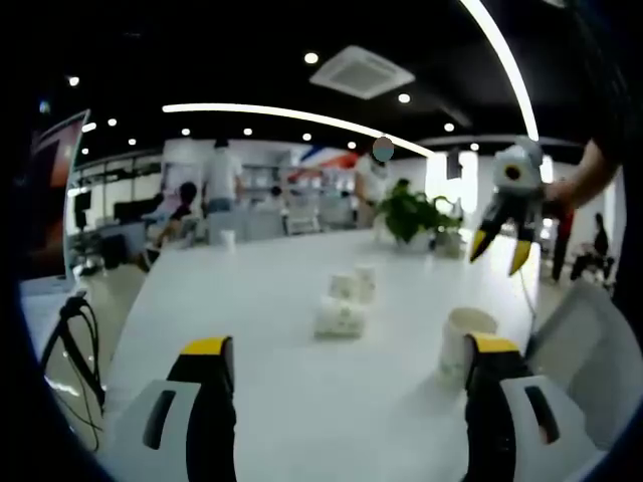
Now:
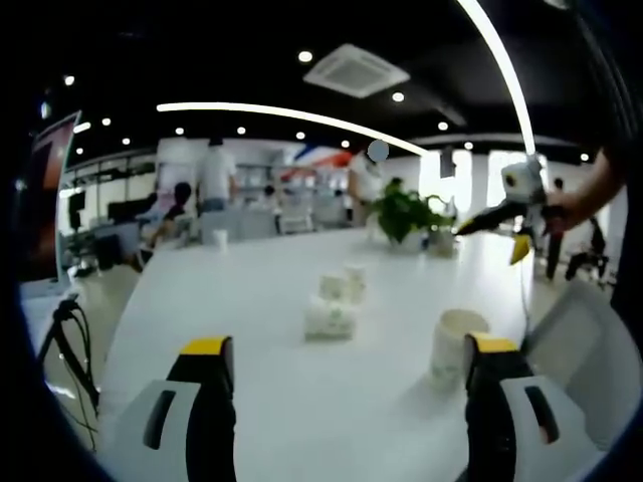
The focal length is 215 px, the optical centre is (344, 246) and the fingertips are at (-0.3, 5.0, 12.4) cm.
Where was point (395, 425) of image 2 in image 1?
[401, 423]
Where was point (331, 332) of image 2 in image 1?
[339, 331]
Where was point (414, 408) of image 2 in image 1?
[421, 406]
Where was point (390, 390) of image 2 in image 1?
[398, 387]
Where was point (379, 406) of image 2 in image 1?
[387, 403]
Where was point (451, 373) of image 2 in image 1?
[460, 370]
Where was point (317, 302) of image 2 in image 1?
[327, 302]
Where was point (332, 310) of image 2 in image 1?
[341, 309]
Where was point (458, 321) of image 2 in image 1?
[466, 320]
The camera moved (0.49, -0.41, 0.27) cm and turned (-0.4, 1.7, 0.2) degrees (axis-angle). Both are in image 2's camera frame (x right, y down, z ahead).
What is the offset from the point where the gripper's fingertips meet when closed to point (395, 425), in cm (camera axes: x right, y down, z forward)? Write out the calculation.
In image 1: (401, 423)
Lens distortion: too large to triangulate
Depth by eye: about 17.6 cm
Right of the camera: about 5.8 cm
Down from the camera: about 20.3 cm
From the fingertips = (right, down, depth) - fingertips = (5.8, 20.3, 17.6) - (-0.3, 5.0, 12.4) = (6.1, 15.3, 5.2) cm
Is that point where the fingertips would close? no
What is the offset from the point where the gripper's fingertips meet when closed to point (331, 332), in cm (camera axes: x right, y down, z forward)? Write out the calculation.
In image 1: (339, 331)
Lens distortion: small
Corrected for the turn = (339, 331) rotated by (0.4, -1.7, -0.2) degrees = (333, 329)
Shift in y = 329 - 332 = -3 px, too small to triangulate
Depth by eye: about 33.6 cm
Right of the camera: about -2.2 cm
Down from the camera: about 14.3 cm
From the fingertips = (right, down, depth) - fingertips = (-2.2, 14.3, 33.6) - (-0.3, 5.0, 12.4) = (-1.9, 9.3, 21.2) cm
Is that point where the fingertips would close? no
